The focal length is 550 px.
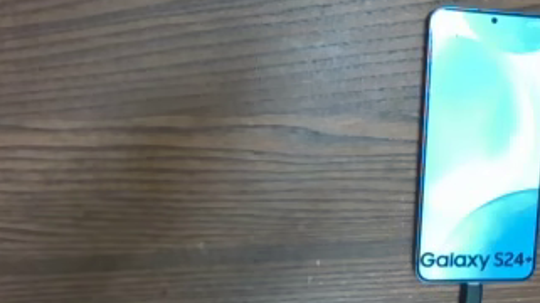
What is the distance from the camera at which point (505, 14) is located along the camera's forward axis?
0.968 feet

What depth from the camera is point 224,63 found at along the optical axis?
0.996 feet

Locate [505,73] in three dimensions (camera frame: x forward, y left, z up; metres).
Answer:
(0.298, -0.135, 0.045)

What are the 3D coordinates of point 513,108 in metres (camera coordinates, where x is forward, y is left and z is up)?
(0.300, -0.141, 0.025)

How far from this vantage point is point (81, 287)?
31.3cm

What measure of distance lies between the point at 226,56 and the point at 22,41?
0.329 feet

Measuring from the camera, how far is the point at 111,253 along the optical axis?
0.311 meters

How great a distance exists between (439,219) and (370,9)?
126mm

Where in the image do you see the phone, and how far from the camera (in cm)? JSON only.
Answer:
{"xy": [485, 150], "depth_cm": 30.2}

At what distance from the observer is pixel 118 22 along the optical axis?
301 millimetres

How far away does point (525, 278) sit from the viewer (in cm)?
30.8

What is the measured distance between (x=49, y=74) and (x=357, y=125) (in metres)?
0.162

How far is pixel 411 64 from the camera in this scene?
1.001 ft

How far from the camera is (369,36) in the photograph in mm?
303

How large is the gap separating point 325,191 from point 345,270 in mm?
48
